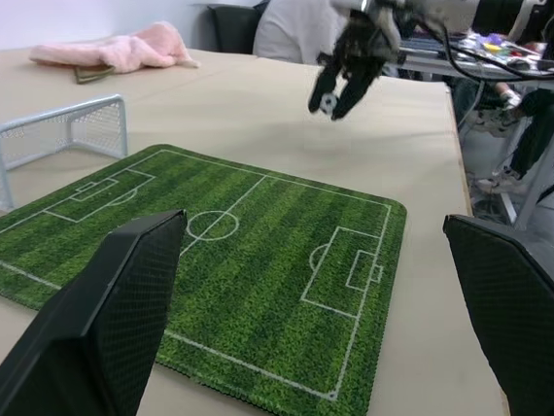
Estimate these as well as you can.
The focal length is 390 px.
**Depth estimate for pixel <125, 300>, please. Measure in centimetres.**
6.7 cm

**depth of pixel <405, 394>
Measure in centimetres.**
14.9 cm

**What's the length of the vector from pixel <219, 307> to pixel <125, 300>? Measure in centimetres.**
12.1 cm

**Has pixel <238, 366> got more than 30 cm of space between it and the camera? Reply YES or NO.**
NO

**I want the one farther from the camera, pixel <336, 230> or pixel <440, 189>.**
Pixel <440, 189>

